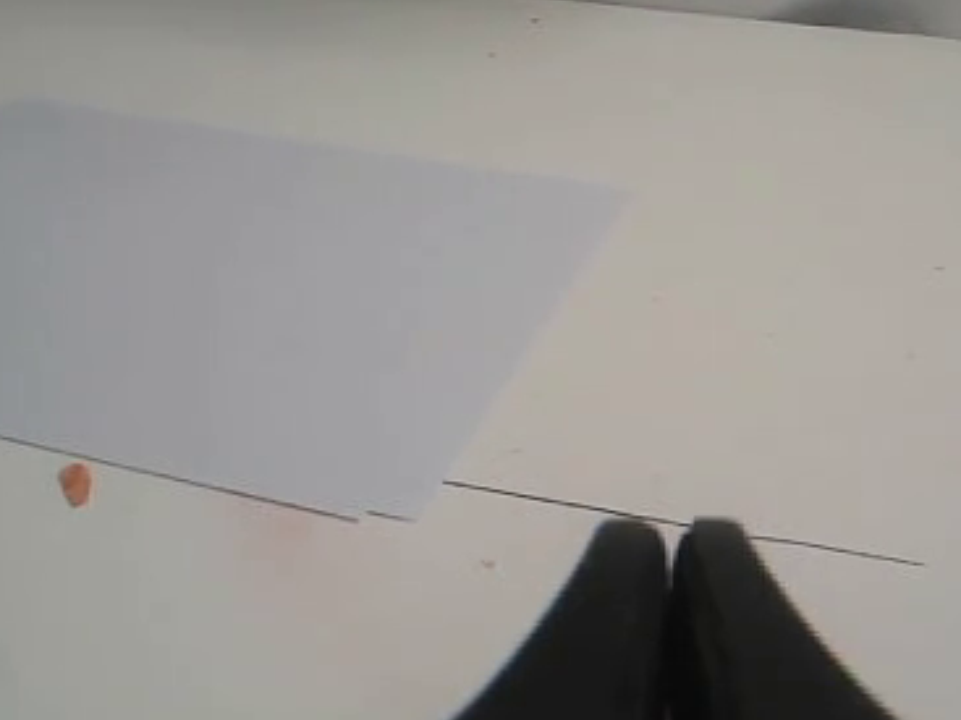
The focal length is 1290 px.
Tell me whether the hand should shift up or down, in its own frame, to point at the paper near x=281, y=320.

down

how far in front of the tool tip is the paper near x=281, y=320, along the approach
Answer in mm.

338 mm

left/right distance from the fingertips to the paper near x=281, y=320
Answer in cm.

13.0 cm left

